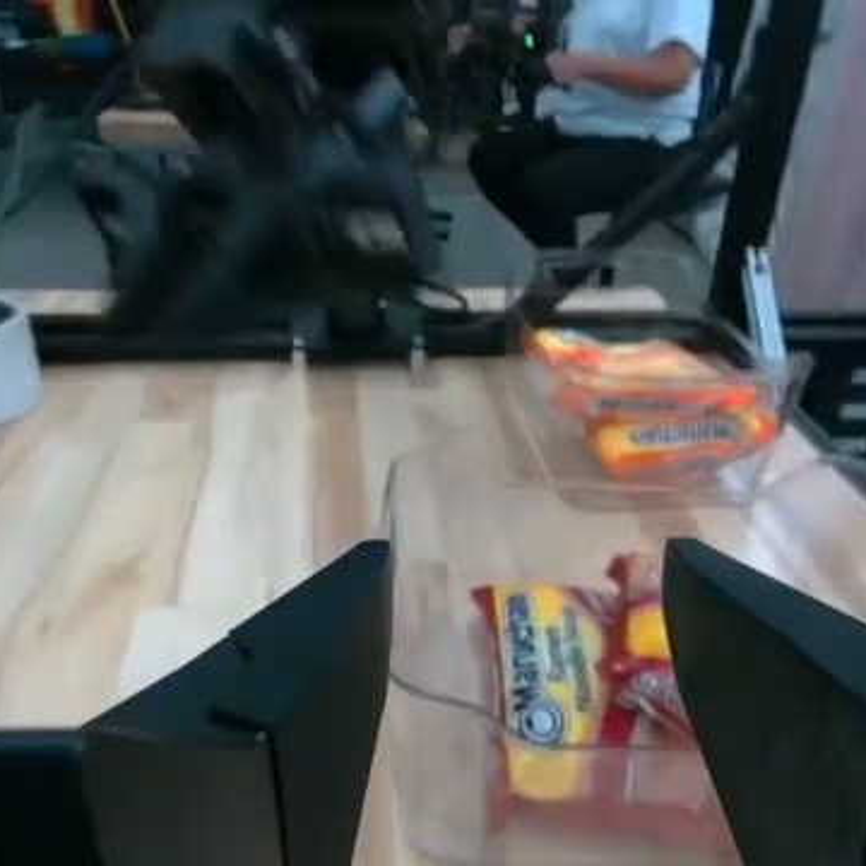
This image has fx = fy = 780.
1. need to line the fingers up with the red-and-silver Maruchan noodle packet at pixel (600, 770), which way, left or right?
Right
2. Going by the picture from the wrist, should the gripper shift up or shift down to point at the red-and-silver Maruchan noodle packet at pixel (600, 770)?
Down
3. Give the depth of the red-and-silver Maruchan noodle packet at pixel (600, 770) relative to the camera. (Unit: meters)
0.335 m
